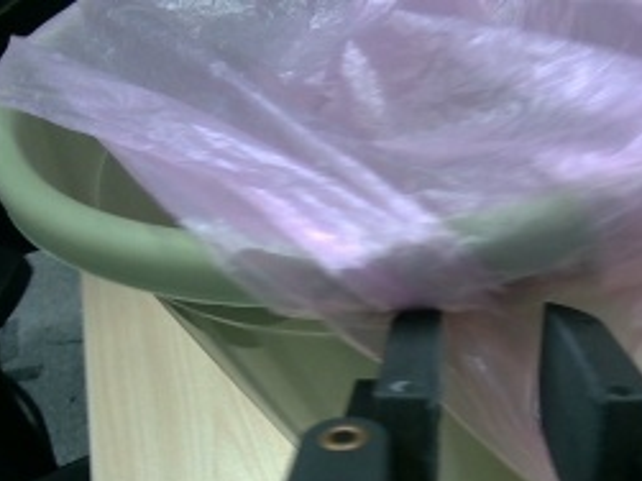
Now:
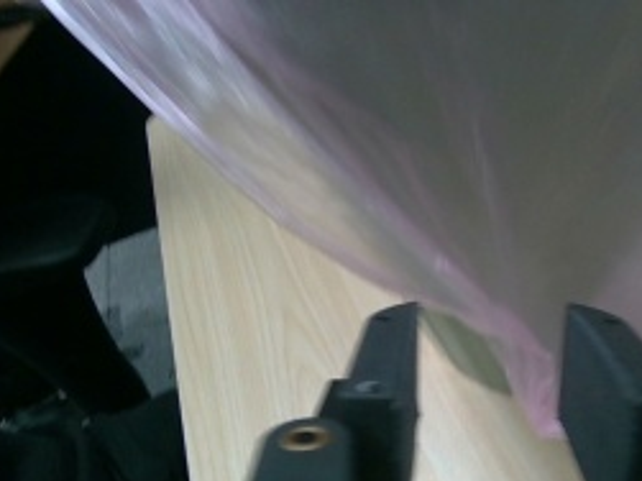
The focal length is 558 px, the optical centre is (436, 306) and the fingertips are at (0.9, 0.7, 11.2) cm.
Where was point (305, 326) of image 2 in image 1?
[238, 437]
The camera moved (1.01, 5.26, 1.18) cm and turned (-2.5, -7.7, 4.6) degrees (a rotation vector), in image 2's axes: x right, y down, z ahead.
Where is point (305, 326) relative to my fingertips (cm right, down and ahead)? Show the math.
In image 1: (238, 437)
Lens distortion: small
With the camera's turn undone = (238, 437) rotated by (2.5, 7.7, -4.6) degrees = (330, 419)
Disparity in y = 419 - 326 = 93 px
Pixels from centre = 419 - 306 = 113 px
Depth = (focal length * move down - pixels from centre * move ahead) / disparity = (558 * 5.26 - 113 * 1.18) / 93 = (2935.08 - 133.34) / 93 = 2801.74 / 93 = 30.1 cm
Right of the camera = (x - centre x) * depth / focal length = (305 - 436) * 30.1 / 558 = -7.1 cm
Down from the camera = (y - centre y) * depth / focal length = (326 - 306) * 30.1 / 558 = 1.1 cm
Offset = (right, down, depth) - fingertips = (-7.1, 1.1, 30.1) - (0.9, 0.7, 11.2) = (-8.0, 0.4, 18.9) cm
Between the fingers? no
